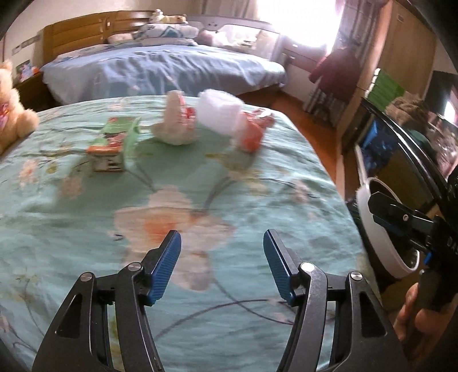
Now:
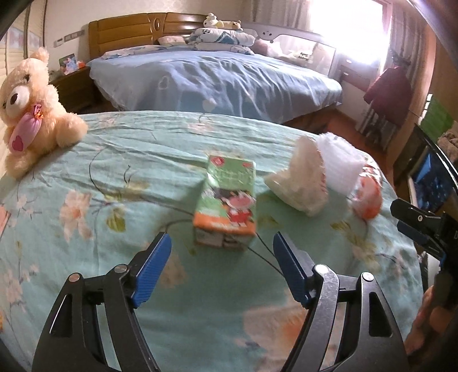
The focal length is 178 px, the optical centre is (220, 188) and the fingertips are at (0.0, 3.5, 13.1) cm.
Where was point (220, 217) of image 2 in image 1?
[102, 146]
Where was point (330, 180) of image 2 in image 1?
[207, 123]
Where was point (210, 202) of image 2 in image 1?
[100, 140]
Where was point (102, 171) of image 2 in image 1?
[47, 144]
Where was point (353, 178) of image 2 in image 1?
[232, 119]
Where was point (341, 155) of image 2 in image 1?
[214, 102]
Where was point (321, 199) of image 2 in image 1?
[181, 130]
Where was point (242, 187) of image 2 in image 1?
[123, 130]
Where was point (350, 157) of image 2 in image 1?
[225, 102]
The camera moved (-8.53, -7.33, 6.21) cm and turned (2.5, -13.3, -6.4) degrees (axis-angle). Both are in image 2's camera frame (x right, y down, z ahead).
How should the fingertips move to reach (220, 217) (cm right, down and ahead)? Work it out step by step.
In image 1: (102, 146)
Lens distortion: too large to triangulate
Depth ≈ 12.9 cm
Right of the camera = (x - centre x) × depth / focal length = (220 - 220) × 12.9 / 178 = 0.0 cm
Down from the camera = (y - centre y) × depth / focal length = (217 - 188) × 12.9 / 178 = 2.1 cm
From the fingertips = (right, down, depth) - fingertips = (0.0, 2.1, 12.9) - (0.0, 3.5, 13.1) = (0.0, -1.4, -0.2) cm
Would the fingertips close on that exact spot? maybe
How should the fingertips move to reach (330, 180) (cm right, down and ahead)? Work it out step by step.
In image 1: (207, 123)
Lens distortion: too large to triangulate
Depth ≈ 19.6 cm
Right of the camera ≈ 14.0 cm
Down from the camera ≈ -1.0 cm
From the fingertips = (right, down, depth) - fingertips = (14.0, -1.0, 19.6) - (0.0, 3.5, 13.1) = (14.0, -4.5, 6.5) cm
Would the fingertips close on that exact spot? no
